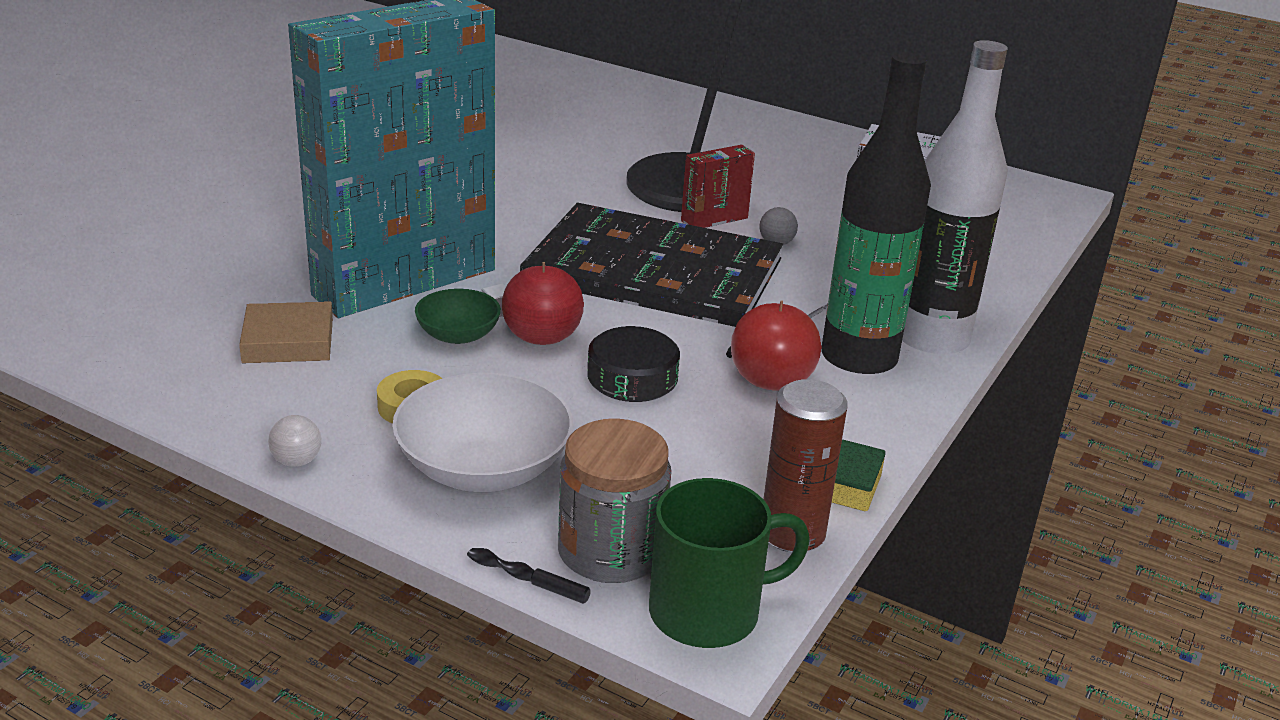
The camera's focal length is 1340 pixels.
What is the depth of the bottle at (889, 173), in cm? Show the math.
Physical size ≈ 30.5 cm
Opposite edges: (853, 371), (912, 53)
Apparent size = √((912 - 853)² + (371 - 53)²) = 323 px
Depth = focal length · physical size / apparent size = 1340 · 30.5 / 323 = 126.5 cm
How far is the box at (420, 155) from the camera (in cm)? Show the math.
Physical size ≈ 19.3 cm
Opposite edges: (300, 165), (494, 149)
Apparent size = √((494 - 300)² + (165 - 149)²) = 195 px
Depth = focal length · physical size / apparent size = 1340 · 19.3 / 195 = 132.6 cm
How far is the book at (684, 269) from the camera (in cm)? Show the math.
Physical size ≈ 24.7 cm
Opposite edges: (541, 241), (765, 286)
Apparent size = √((765 - 541)² + (286 - 241)²) = 228 px
Depth = focal length · physical size / apparent size = 1340 · 24.7 / 228 = 145.2 cm
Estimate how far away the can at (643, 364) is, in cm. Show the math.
Physical size ≈ 8.2 cm
Opposite edges: (588, 364), (678, 364)
Apparent size = 678 - 588 = 90 px
Depth = focal length · physical size / apparent size = 1340 · 8.2 / 90 = 122.1 cm
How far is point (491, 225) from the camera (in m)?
1.393
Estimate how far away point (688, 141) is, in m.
1.750
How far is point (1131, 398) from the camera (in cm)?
271.3
